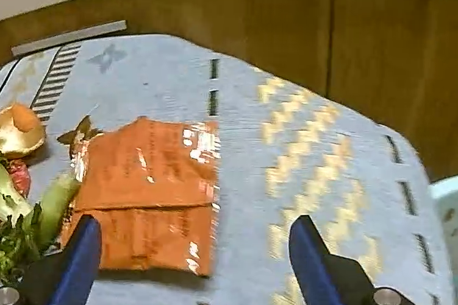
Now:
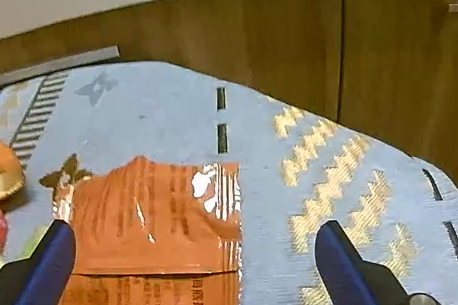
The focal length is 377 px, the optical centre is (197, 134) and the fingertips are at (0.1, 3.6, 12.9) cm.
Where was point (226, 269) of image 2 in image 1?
[206, 203]
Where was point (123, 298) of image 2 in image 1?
[127, 226]
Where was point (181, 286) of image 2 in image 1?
[171, 216]
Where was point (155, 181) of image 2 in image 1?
[154, 135]
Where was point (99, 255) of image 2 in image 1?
[109, 194]
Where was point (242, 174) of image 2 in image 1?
[225, 132]
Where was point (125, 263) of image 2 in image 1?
[129, 199]
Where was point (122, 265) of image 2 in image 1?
[127, 200]
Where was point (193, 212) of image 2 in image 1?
[183, 159]
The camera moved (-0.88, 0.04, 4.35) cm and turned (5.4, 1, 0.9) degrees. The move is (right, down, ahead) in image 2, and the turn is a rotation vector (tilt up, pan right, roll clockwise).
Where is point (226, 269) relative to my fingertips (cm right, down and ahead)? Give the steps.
Match in image 1: (206, 203)
Lens distortion: too large to triangulate
Depth by eye: about 12.8 cm
Right of the camera: about 1.0 cm
Down from the camera: about 4.8 cm
Offset = (right, down, depth) - fingertips = (1.0, 4.8, 12.8) - (0.1, 3.6, 12.9) = (0.9, 1.2, -0.1) cm
Between the fingers? maybe
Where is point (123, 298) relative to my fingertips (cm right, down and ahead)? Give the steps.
Match in image 1: (127, 226)
Lens distortion: too large to triangulate
Depth by eye: about 13.3 cm
Right of the camera: about -2.9 cm
Down from the camera: about 6.3 cm
Offset = (right, down, depth) - fingertips = (-2.9, 6.3, 13.3) - (0.1, 3.6, 12.9) = (-3.0, 2.7, 0.4) cm
Between the fingers? no
